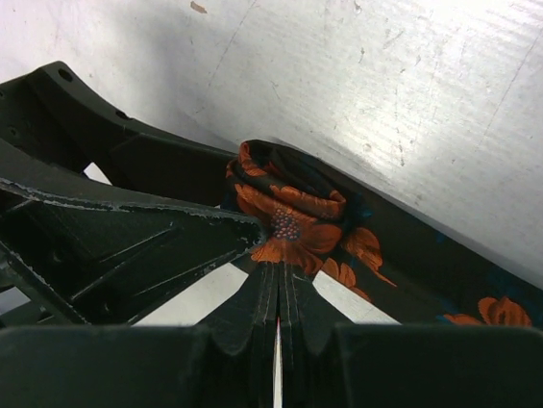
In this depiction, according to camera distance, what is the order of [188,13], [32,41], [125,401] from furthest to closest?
[32,41], [188,13], [125,401]

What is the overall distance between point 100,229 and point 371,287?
116 mm

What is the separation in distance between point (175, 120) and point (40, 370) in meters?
0.219

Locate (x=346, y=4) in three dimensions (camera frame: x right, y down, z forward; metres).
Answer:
(0.030, -0.080, 0.150)

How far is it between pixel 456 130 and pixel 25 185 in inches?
6.04

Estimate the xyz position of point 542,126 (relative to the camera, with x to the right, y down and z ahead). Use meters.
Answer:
(0.090, -0.026, 0.123)

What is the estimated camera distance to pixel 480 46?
0.415 ft

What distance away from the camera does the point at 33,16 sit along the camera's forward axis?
0.990ft

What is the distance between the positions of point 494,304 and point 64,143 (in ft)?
0.657

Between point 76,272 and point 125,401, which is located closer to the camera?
point 125,401

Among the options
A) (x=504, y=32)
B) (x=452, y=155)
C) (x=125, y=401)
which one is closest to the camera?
(x=125, y=401)

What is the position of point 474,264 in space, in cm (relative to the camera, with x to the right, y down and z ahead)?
(7.8, 2.3, 14.2)

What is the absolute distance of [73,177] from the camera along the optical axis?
141mm

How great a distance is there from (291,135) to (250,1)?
0.213 ft

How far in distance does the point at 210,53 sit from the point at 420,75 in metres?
0.111

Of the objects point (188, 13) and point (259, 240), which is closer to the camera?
point (259, 240)

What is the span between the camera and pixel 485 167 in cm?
13.7

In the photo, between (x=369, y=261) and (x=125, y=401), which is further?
(x=369, y=261)

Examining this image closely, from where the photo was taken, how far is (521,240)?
0.137m

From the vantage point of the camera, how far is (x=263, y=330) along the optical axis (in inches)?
3.02

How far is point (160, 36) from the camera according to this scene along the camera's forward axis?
0.724ft

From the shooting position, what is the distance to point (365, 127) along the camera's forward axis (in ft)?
0.529

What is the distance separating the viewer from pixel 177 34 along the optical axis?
0.211 m
